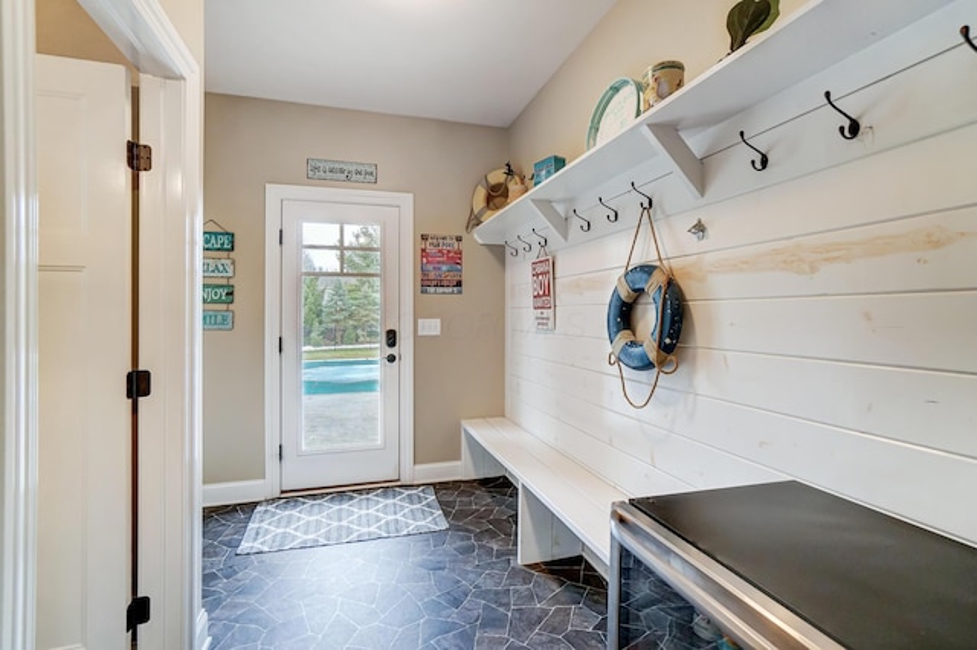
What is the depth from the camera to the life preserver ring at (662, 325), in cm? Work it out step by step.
Edge pixels: (643, 263), (643, 371)
Real span parallel to the image plane ≈ 39.3 cm
Span in pixels = 371 − 263 = 108 px
Focal length ≈ 450 px
Depth = focal length × real span ÷ span in pixels = 450 × 39.3 ÷ 108 = 163.8 cm
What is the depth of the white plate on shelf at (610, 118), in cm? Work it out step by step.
Edge pixels: (641, 84), (585, 144)
Real span parallel to the image plane ≈ 33.1 cm
Span in pixels = √((641 − 585)² + (144 − 84)²) = 82 px
Depth = focal length × real span ÷ span in pixels = 450 × 33.1 ÷ 82 = 181.6 cm
